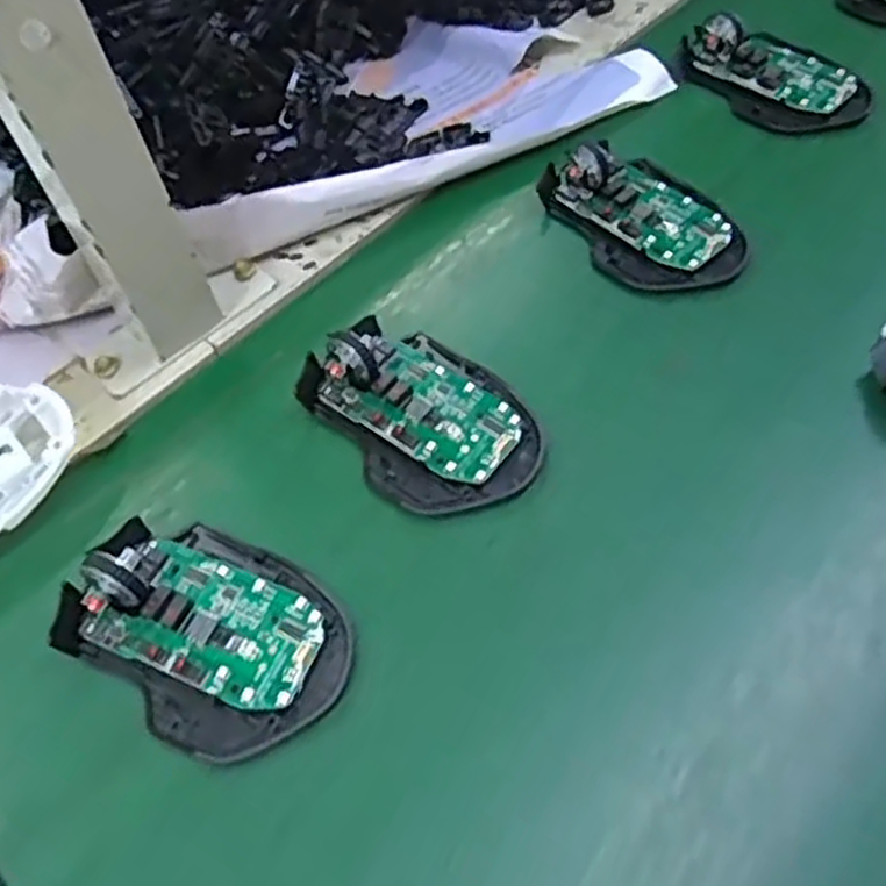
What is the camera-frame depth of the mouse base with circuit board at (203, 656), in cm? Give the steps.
Opposite edges: (104, 542), (313, 724)
Real size across the line of sight ≈ 10.3 cm
Apparent size = √((313 - 104)² + (724 - 542)²) = 277 px
Focal length ≈ 880 px
Distance = focal length · real size / apparent size = 880 · 10.3 / 277 = 32.7 cm
